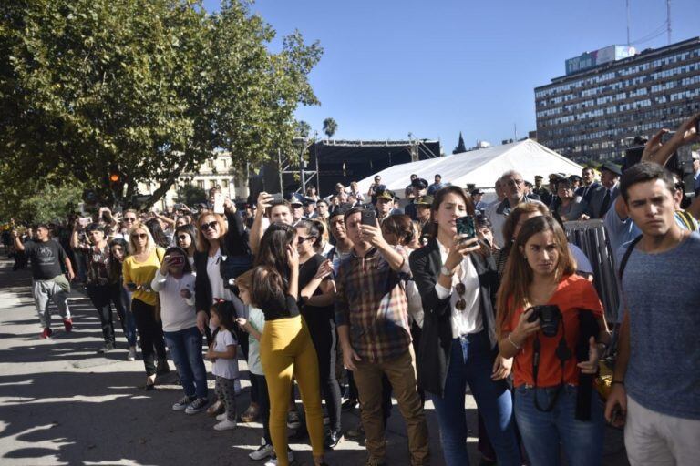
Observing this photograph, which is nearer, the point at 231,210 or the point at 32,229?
the point at 231,210

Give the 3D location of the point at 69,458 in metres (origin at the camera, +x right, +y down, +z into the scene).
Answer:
(-2.42, 1.95, 4.32)

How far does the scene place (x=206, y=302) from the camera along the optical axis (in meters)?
5.00

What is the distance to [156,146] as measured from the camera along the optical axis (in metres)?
16.6

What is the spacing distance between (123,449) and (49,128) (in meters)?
13.6

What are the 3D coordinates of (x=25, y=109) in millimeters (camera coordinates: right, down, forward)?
(-9072, -3458, 14008)

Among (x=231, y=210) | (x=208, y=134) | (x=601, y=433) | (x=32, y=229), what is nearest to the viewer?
(x=601, y=433)

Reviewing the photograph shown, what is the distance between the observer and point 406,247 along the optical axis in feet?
14.0

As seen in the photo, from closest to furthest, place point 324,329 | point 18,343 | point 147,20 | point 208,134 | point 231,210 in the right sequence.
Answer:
point 324,329, point 231,210, point 18,343, point 147,20, point 208,134

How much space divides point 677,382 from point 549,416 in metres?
0.60

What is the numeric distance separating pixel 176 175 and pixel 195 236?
1463cm

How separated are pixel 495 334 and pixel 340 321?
116 centimetres

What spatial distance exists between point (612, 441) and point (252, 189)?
143 ft

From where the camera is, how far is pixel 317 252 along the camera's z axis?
460 centimetres

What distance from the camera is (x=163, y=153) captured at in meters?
17.2

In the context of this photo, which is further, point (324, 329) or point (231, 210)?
point (231, 210)

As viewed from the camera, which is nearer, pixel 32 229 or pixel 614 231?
pixel 614 231

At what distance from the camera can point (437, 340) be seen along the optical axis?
9.41 feet

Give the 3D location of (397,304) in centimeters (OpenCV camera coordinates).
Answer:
(33, 50, 348)

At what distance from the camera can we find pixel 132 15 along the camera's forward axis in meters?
14.9

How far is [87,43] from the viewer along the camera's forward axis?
13.4 meters

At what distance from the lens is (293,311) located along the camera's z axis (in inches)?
140

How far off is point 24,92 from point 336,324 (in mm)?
14197
